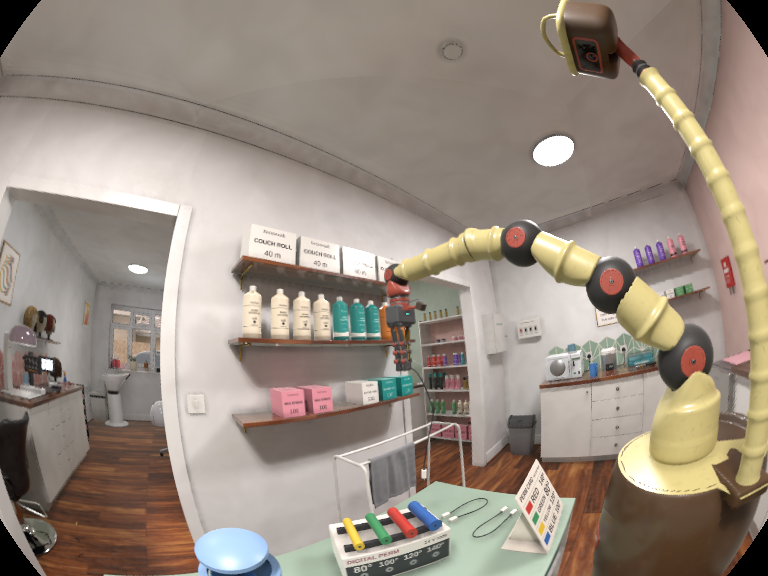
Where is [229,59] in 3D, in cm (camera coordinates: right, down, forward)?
(-77.3, -114.3, 84.5)

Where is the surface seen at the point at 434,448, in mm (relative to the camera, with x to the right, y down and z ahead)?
(705, 2240, 3268)

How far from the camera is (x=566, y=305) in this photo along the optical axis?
2.71 metres

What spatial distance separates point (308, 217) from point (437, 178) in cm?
114.6

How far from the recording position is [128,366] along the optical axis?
3604 millimetres

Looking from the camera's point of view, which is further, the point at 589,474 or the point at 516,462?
the point at 516,462

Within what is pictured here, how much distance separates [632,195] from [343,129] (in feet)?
10.61

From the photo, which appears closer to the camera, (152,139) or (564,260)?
(564,260)

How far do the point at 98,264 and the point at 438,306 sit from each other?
5.78 meters

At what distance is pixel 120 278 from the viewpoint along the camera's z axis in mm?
3384

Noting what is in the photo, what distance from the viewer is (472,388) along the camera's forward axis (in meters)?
2.70

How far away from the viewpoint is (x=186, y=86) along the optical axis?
899 mm

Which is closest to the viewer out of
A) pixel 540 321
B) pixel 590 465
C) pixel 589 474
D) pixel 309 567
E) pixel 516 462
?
pixel 309 567

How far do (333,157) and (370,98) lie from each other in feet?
1.88

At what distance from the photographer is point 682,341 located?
0.25 meters

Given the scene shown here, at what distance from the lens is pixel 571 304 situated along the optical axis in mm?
2667

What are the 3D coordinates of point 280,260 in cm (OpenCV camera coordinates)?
(-48.3, -12.8, 119.2)

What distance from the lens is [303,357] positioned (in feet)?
4.51

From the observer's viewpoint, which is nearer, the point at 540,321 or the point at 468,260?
the point at 468,260

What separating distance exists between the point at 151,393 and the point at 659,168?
860.2cm

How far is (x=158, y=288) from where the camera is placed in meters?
4.23

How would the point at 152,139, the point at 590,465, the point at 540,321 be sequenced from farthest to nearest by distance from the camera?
the point at 540,321 → the point at 590,465 → the point at 152,139

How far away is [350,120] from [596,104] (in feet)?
5.53
